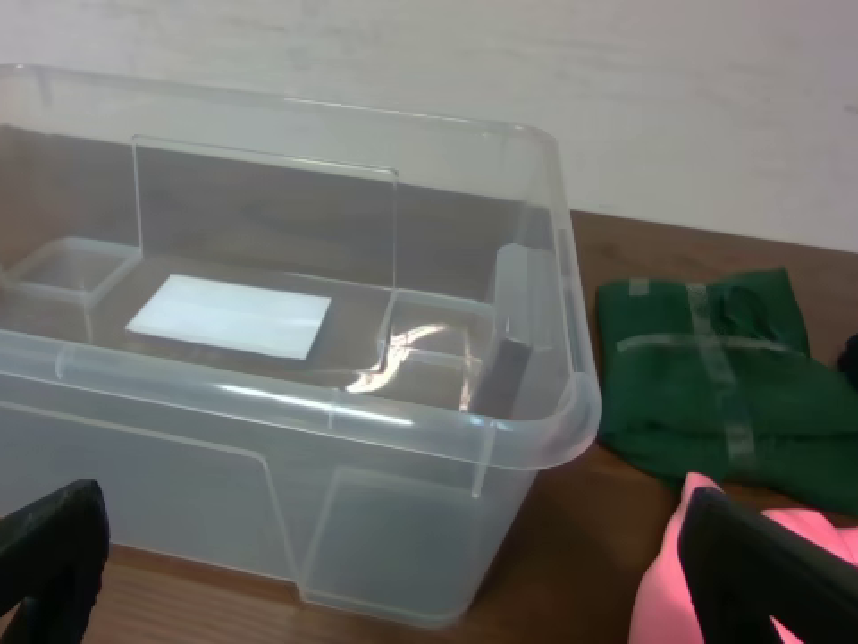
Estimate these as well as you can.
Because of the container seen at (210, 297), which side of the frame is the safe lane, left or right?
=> right
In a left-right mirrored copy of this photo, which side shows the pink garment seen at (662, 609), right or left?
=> left
